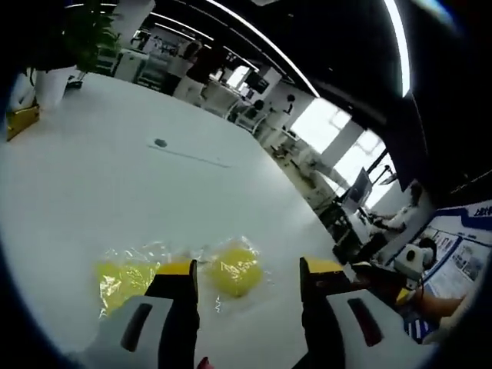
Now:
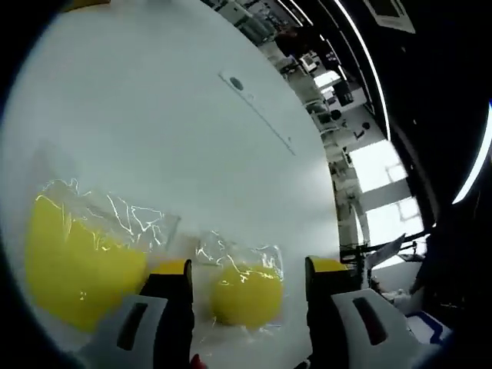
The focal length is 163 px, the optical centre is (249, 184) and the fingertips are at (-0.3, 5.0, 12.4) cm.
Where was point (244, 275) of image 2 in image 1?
[231, 265]
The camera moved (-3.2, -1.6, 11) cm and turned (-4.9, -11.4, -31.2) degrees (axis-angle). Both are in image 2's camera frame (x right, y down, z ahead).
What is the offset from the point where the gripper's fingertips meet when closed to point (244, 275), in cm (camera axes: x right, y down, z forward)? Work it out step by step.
Same point in image 1: (231, 265)
Lens distortion: too large to triangulate
Depth ≈ 13.7 cm
Right of the camera ≈ -0.4 cm
Down from the camera ≈ 8.6 cm
From the fingertips = (right, down, depth) − fingertips = (-0.4, 8.6, 13.7) − (-0.3, 5.0, 12.4) = (-0.1, 3.6, 1.3) cm
Is that point where the fingertips would close? no
